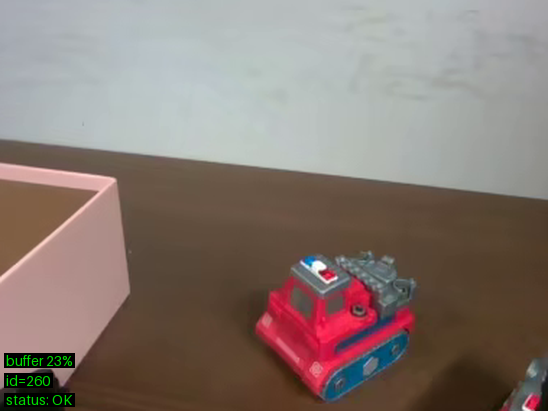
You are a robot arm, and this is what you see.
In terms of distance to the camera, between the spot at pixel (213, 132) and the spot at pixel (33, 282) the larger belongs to the spot at pixel (213, 132).
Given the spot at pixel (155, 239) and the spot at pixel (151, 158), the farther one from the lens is the spot at pixel (151, 158).
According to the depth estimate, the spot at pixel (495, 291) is 41 cm from the camera.
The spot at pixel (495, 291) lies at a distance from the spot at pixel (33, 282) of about 36 cm.
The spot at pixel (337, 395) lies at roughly 30 cm from the camera.
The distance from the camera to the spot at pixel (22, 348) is 25 cm.
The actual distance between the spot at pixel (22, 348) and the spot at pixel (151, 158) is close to 42 cm.
